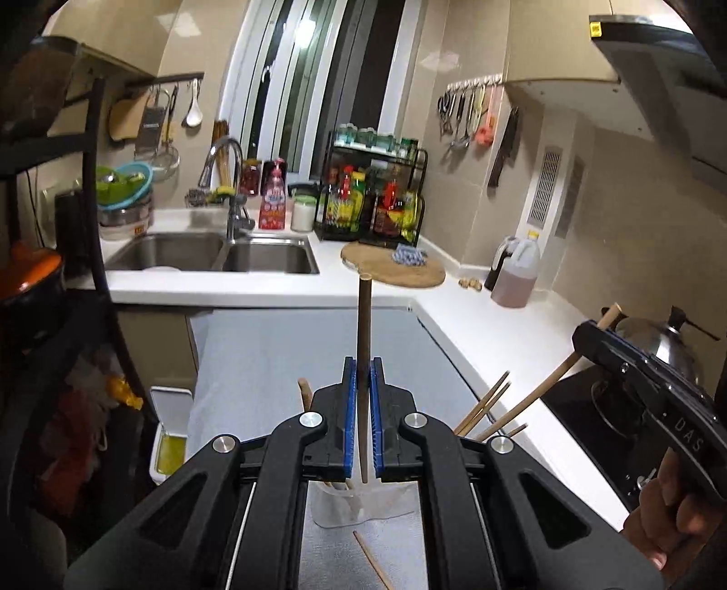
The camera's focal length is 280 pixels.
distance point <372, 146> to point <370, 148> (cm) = 0.9
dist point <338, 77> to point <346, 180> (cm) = 53.7
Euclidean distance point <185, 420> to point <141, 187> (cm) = 81.9
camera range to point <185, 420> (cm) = 70.2
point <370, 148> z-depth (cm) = 94.5
